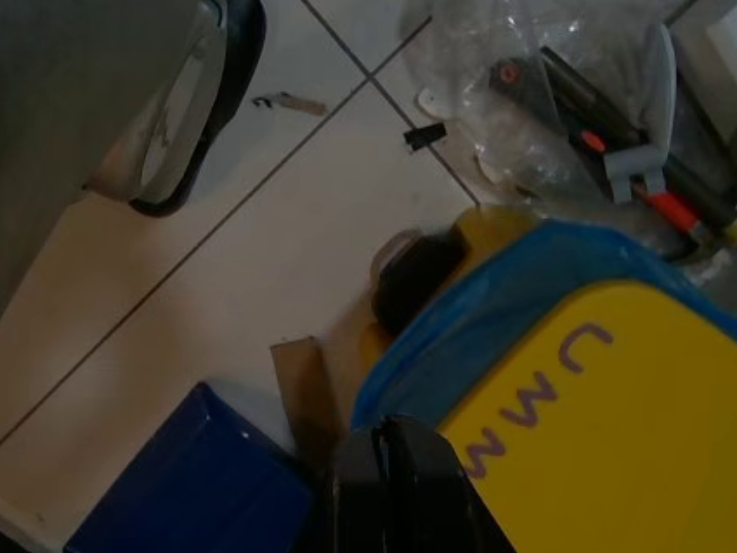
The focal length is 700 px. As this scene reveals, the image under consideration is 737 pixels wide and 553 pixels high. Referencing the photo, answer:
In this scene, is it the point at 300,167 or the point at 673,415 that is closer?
the point at 673,415

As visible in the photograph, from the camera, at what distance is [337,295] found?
27.28 inches

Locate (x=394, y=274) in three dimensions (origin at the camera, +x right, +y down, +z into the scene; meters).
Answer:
(0.023, -0.002, 0.664)

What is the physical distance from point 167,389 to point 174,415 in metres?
0.031

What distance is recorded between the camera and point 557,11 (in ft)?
2.004

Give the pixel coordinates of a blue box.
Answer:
(195,545)

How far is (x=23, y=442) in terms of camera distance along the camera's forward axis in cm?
71.3

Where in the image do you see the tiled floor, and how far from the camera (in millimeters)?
[219,243], 662 millimeters

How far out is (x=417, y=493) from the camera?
3.02 inches

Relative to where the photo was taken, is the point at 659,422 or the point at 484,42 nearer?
the point at 659,422

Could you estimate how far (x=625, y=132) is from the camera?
603 mm

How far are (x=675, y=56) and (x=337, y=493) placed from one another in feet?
1.988

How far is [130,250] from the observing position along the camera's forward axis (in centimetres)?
65.5

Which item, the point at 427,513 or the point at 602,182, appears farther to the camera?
the point at 602,182

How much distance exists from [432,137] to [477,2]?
0.377 feet

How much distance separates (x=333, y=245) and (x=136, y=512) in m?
0.377

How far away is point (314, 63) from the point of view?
61.2 cm

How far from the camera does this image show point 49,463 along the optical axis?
0.724 metres

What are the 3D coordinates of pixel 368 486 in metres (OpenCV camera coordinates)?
(0.000, 0.025, 0.082)
